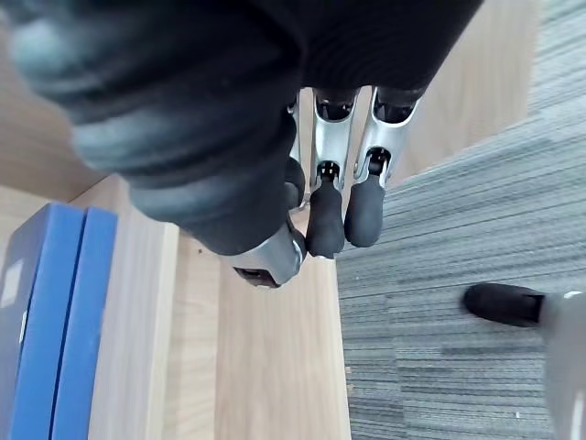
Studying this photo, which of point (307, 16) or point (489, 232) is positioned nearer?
point (307, 16)

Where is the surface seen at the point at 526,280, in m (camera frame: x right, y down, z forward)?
(0.461, 0.094, 0.521)

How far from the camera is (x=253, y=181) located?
68 millimetres

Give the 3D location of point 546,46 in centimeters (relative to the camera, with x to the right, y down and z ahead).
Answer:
(59.8, -42.1, 61.0)

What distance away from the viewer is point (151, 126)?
0.201 ft

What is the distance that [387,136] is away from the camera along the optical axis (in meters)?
0.118

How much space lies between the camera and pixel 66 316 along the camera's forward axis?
1.111 ft

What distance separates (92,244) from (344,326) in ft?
1.830

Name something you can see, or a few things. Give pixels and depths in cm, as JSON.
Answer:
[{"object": "blue folder", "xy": [45, 320], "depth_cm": 32.0}]

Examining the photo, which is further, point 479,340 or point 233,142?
point 479,340

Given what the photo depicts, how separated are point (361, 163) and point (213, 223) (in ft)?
0.279

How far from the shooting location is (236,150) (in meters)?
0.064

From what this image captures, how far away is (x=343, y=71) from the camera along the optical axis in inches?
2.51

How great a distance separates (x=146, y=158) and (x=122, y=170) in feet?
0.033

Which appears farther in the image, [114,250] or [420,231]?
[420,231]

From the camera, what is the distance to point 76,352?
0.339m

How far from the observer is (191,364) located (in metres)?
0.702

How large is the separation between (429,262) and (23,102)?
2.431 ft
